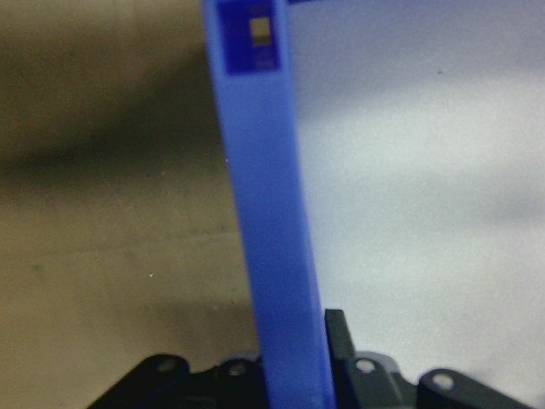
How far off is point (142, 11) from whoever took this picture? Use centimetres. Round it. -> 21 centimetres
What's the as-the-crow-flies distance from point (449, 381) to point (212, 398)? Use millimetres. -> 62 millimetres
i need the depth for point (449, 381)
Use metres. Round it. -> 0.11 metres
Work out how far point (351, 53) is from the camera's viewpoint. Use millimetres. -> 216 millimetres
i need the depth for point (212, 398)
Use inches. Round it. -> 4 inches
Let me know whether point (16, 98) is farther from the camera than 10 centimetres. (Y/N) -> Y
